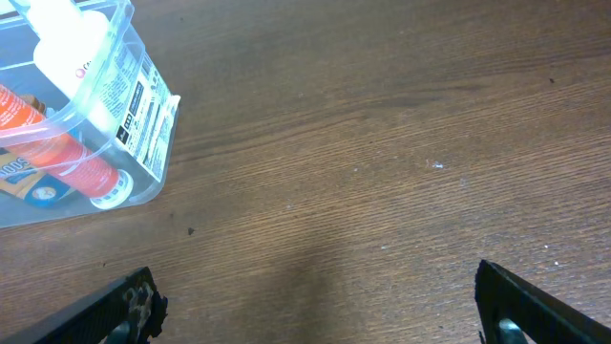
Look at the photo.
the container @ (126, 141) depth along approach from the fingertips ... 0.12 m.
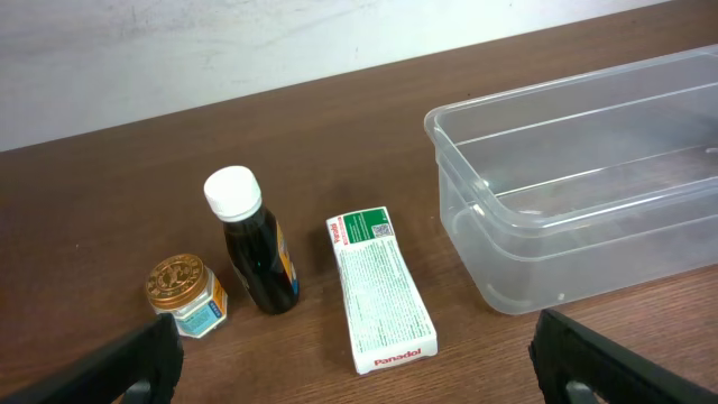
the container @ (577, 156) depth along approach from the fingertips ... 0.24 m.
